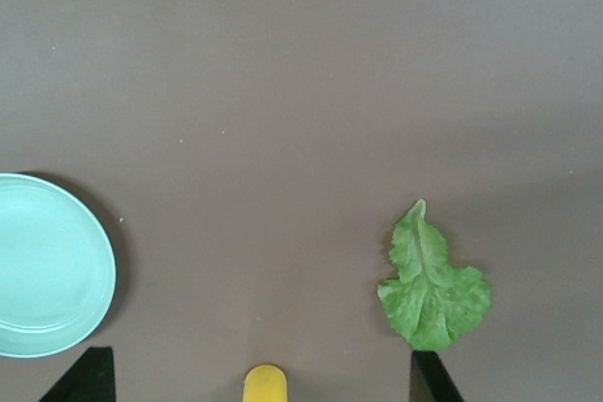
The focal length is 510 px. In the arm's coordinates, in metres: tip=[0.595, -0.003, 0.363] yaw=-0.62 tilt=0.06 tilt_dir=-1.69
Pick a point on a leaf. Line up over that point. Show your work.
Leaf: pixel (433, 288)
Going straight down, the gripper lands at: (275, 176)
Gap right in the image ≈ 0.169 m
Gap up in the image ≈ -0.125 m
Image right, in the arm's axes = (cos(yaw), sin(yaw)) = (cos(-0.62), sin(-0.62)) = (0.814, -0.581)
Image up, in the arm's axes = (-sin(yaw), cos(yaw)) = (0.581, 0.814)
Move = gap right × image right + gap up × image up = 0.169 × (0.814, -0.581) + (-0.125) × (0.581, 0.814) = (0.065, -0.200) m
Target = tip + move = (0.595, -0.003) + (0.065, -0.200) = (0.660, -0.203) m
Length of the move = √(0.065² + (-0.200)²) = 0.210 m
Lined up before moving (within 0.02 m)? 0.210 ≥ 0.02, so no
